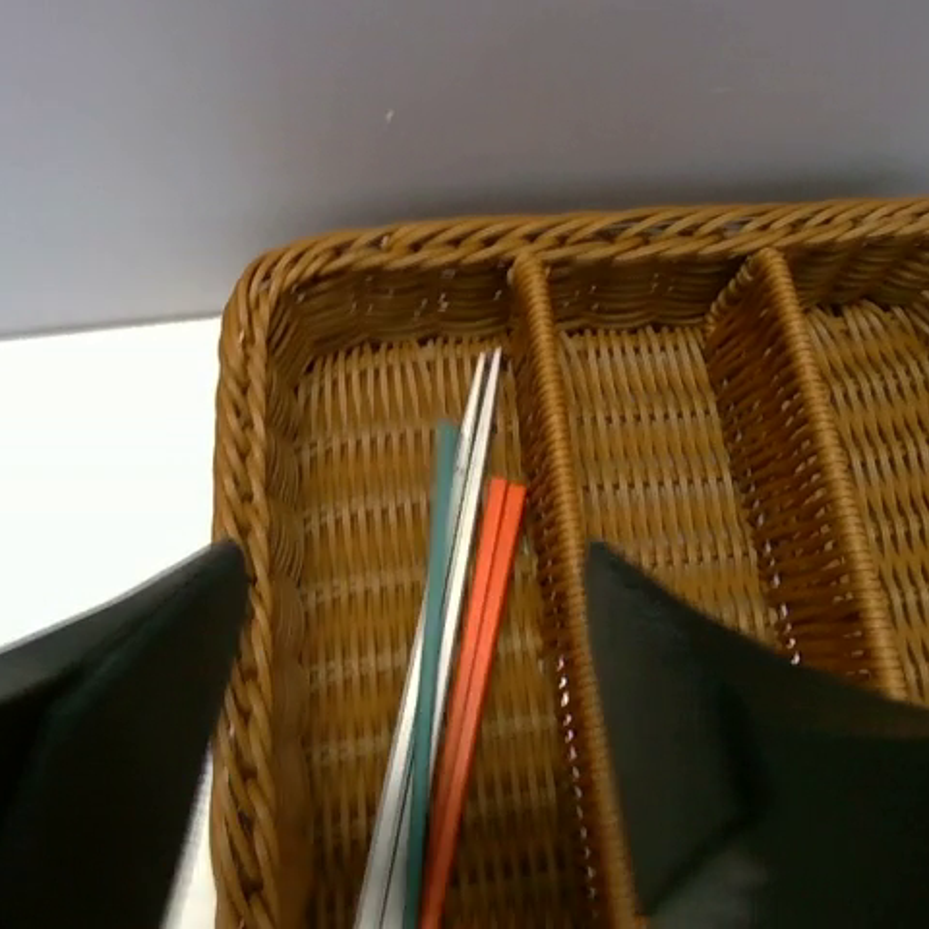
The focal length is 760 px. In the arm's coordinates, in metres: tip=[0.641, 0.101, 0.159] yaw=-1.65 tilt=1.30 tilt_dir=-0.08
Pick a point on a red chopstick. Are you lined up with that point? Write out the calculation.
Red chopstick: at (504, 511)
Spot straight below the gripper: (427, 666)
Error right in the picture ≈ 0.028 m
Error up in the picture ≈ 0.056 m
Picture right, in the arm's axes = (cos(yaw), sin(yaw)) = (cos(-1.65), sin(-1.65)) = (-0.079, -0.997)
Picture up, in the arm's axes = (-sin(yaw), cos(yaw)) = (0.997, -0.079)
Move = error right × picture right + error up × picture up = 0.028 × (-0.079, -0.997) + 0.056 × (0.997, -0.079) = (0.054, -0.032) m
Goal = tip + move = (0.641, 0.101) + (0.054, -0.032) = (0.695, 0.069) m
Distance to move = √(0.054² + (-0.032)²) = 0.063 m
Lined up (within 0.02 m)? 0.063 ≥ 0.02, so no
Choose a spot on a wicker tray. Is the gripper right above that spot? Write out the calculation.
Wicker tray: at (796, 405)
Spot straight below the gripper: (427, 666)
Error right in the picture ≈ 0.125 m
Error up in the picture ≈ 0.081 m
Picture right, in the arm's axes = (cos(yaw), sin(yaw)) = (cos(-1.65), sin(-1.65)) = (-0.079, -0.997)
Picture up, in the arm's axes = (-sin(yaw), cos(yaw)) = (0.997, -0.079)
Move = error right × picture right + error up × picture up = 0.125 × (-0.079, -0.997) + 0.081 × (0.997, -0.079) = (0.071, -0.131) m
Goal = tip + move = (0.641, 0.101) + (0.071, -0.131) = (0.712, -0.030) m
Distance to move = √(0.071² + (-0.131)²) = 0.149 m
Lined up (within 0.02 m)? 0.149 ≥ 0.02, so no
